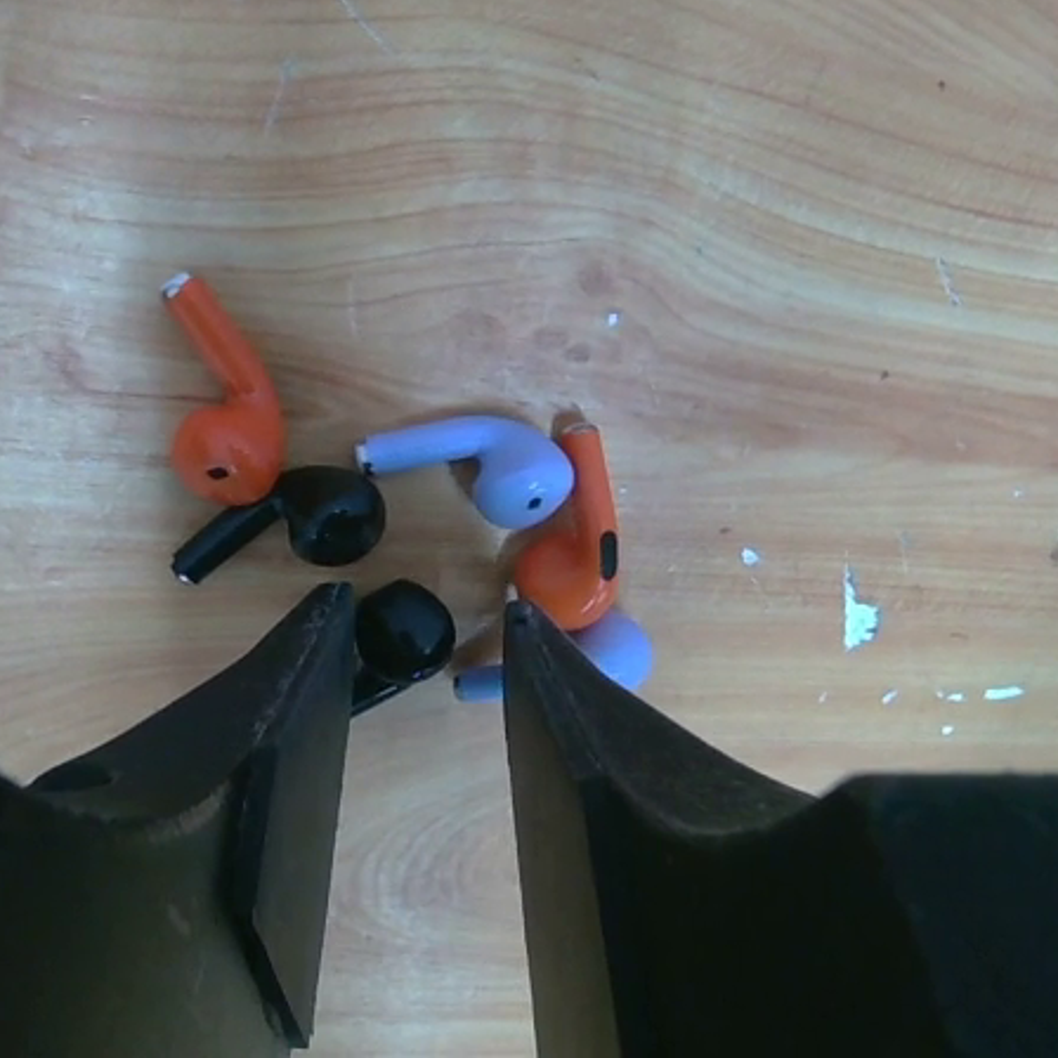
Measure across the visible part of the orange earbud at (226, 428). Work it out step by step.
Real size ≈ 2.8 cm
Endpoints: (221, 306), (230, 507)
Size in pixels = √((230 − 221)² + (507 − 306)²) = 201 px
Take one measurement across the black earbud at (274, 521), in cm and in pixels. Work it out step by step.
Real size ≈ 2.7 cm
Endpoints: (202, 530), (382, 509)
Size in pixels = √((382 − 202)² + (530 − 509)²) = 181 px
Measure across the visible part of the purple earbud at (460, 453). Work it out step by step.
Real size ≈ 2.7 cm
Endpoints: (401, 430), (567, 497)
Size in pixels = √((567 − 401)² + (497 − 430)²) = 179 px
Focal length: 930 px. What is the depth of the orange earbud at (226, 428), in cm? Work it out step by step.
Depth = focal length × real size / size in pixels = 930 × 2.8 / 201 = 13.0 cm
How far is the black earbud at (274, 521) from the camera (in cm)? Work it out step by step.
Depth = focal length × real size / size in pixels = 930 × 2.7 / 181 = 13.9 cm
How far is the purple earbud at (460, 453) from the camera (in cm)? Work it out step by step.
Depth = focal length × real size / size in pixels = 930 × 2.7 / 179 = 14.0 cm
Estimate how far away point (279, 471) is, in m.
0.13
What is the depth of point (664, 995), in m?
0.06
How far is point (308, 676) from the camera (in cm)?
10.5
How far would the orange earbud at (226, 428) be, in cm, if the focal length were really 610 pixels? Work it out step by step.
Depth = focal length × real size / size in pixels = 610 × 2.8 / 201 = 8.5 cm
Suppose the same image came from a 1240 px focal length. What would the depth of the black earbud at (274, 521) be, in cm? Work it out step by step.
Depth = focal length × real size / size in pixels = 1240 × 2.7 / 181 = 18.5 cm
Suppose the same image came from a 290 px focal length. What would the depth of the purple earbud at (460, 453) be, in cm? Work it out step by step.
Depth = focal length × real size / size in pixels = 290 × 2.7 / 179 = 4.4 cm
